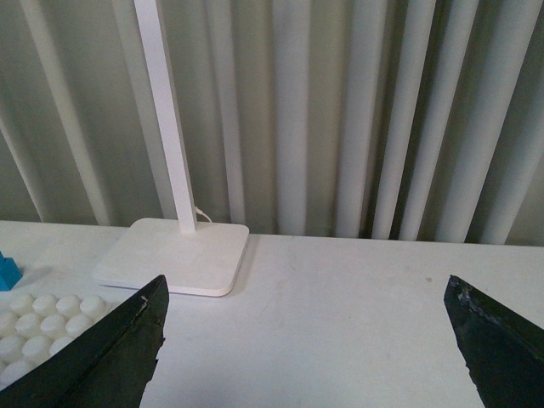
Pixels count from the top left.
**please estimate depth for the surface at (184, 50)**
19.6 inches

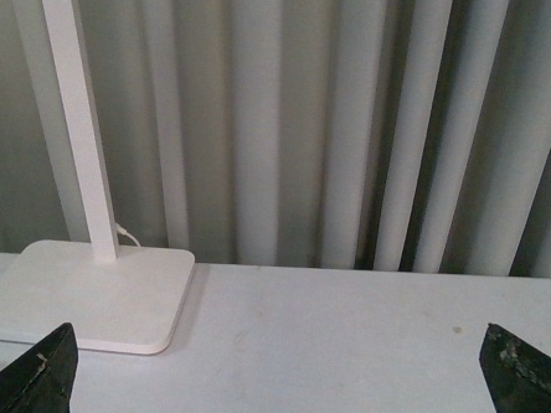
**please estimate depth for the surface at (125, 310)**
18.1 inches

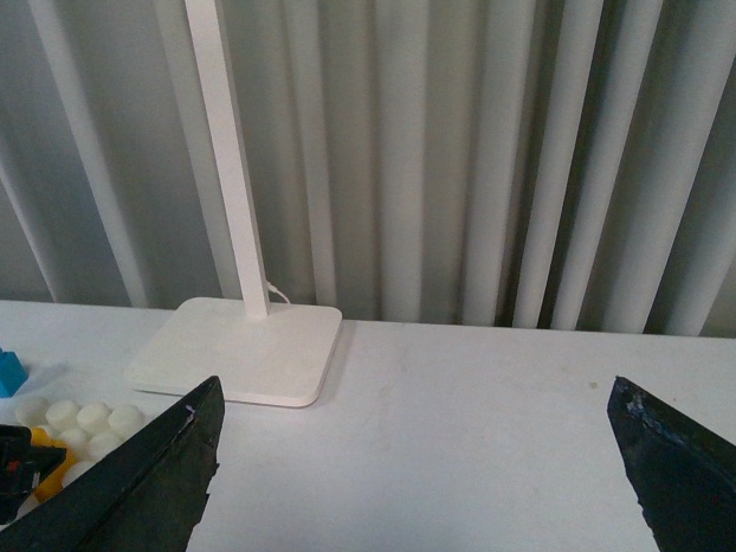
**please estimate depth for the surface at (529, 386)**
18.3 inches

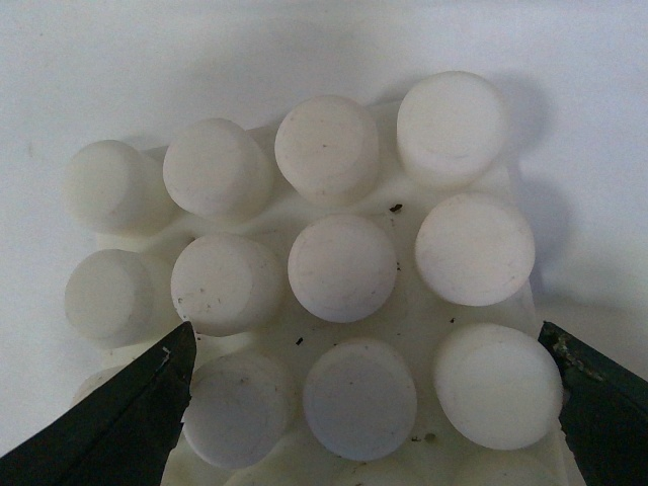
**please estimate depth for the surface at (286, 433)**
4.1 inches

